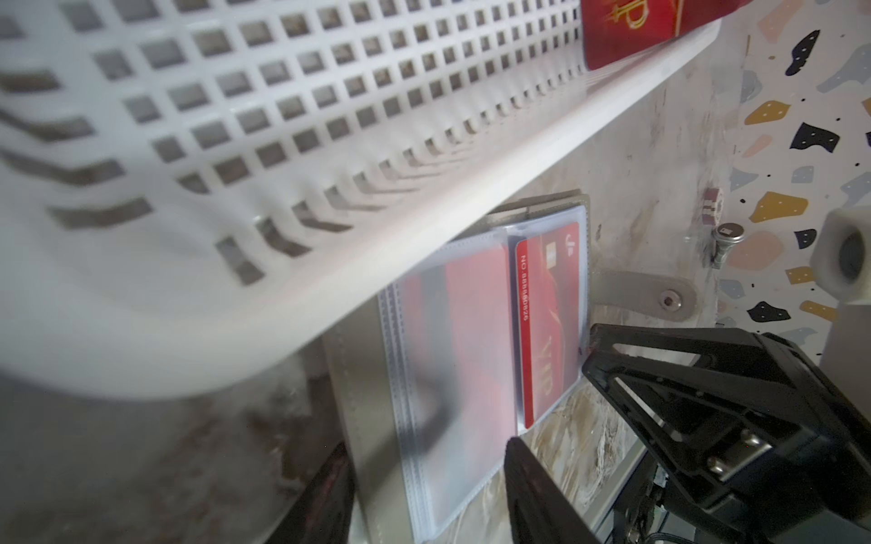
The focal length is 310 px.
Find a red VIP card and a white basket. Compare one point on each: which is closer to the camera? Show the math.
Red VIP card: pixel (549, 261), depth: about 14.2 cm
White basket: pixel (177, 157), depth: about 6.4 cm
Compare the depths: 6.4 < 14.2
Closer to the camera: white basket
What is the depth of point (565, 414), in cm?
19.2
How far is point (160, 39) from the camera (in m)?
0.06
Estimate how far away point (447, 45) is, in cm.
10.1
